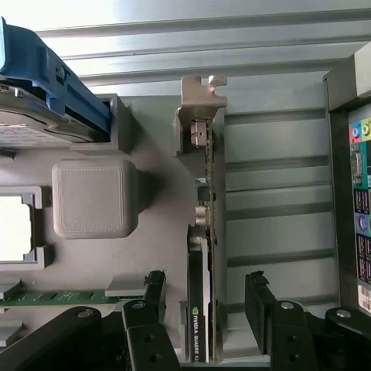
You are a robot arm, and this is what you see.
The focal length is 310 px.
Work out how much farther point (186, 47) lies from the camera than the blue bracket at (52, 72) does. In cm, please. Spell it out.
fourteen centimetres
At what distance from the camera does point (195, 194) appear (cm)? Spell it out.
twenty-five centimetres
what is distance of point (269, 109) to the camera
In cm, please. Spell it out.
twenty-five centimetres
The gpu at (201, 294) further away than point (234, 137)? Yes or no?
no
Need the farther of the silver end bracket at (201, 100) and point (327, 89) from the camera.
point (327, 89)
I need to know: is point (74, 130) nearer the camera than point (56, 265) is? Yes or no?
yes
What's the spatial distance between the blue bracket at (52, 72) and the gpu at (201, 294) (cm)? Spell it out.
thirteen centimetres
